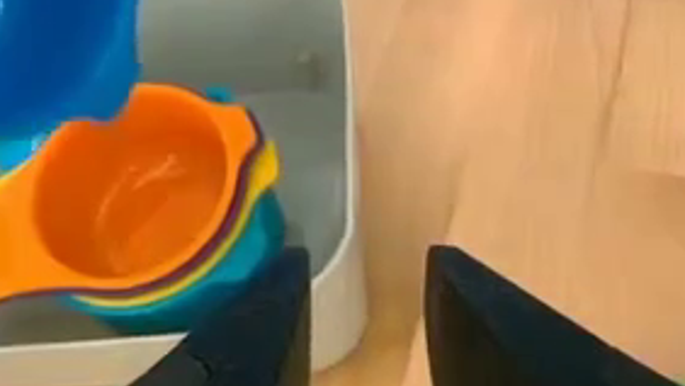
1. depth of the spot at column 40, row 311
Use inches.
11.7 in
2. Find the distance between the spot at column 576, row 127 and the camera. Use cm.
31.1 cm
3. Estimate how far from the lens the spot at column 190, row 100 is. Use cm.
25.8 cm
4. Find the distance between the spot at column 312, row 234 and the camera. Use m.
0.309 m
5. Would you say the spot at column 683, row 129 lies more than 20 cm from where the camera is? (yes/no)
yes
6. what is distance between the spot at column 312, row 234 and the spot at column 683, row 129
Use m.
0.146 m
